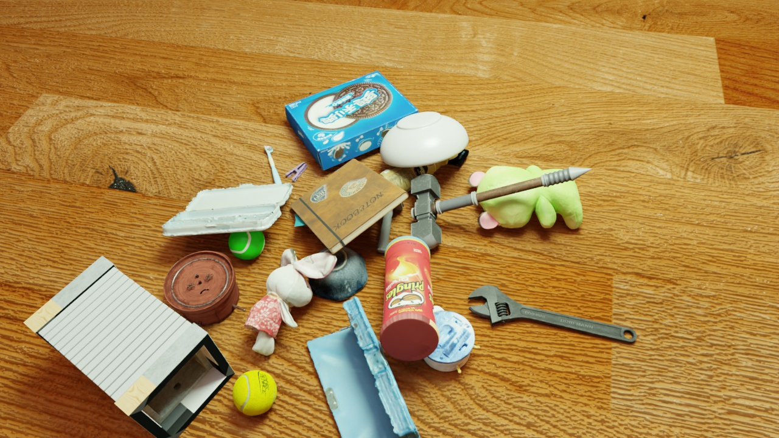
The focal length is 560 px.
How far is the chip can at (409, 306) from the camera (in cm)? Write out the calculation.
Opposite edges: (409, 236), (409, 361)
Real size across the line of sight ≈ 20.0 cm
Apparent size = 361 − 236 = 125 px
Distance = focal length × real size ÷ apparent size = 560 × 20.0 ÷ 125 = 89.6 cm
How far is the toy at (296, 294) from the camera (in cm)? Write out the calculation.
Opposite edges: (321, 252), (257, 353)
Real size across the line of sight ≈ 20.0 cm
Apparent size = √((321 − 257)² + (353 − 252)²) = 120 px
Distance = focal length × real size ÷ apparent size = 560 × 20.0 ÷ 120 = 93.3 cm
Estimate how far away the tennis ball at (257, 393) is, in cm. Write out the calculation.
Opposite edges: (254, 370), (254, 416)
Real size across the line of sight ≈ 7.0 cm
Apparent size = 416 − 370 = 46 px
Distance = focal length × real size ÷ apparent size = 560 × 7.0 ÷ 46 = 85.2 cm
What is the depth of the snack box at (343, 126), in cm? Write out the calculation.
Opposite edges: (302, 141), (406, 98)
Real size across the line of sight ≈ 24.5 cm
Apparent size = √((406 − 302)² + (141 − 98)²) = 113 px
Distance = focal length × real size ÷ apparent size = 560 × 24.5 ÷ 113 = 121.4 cm
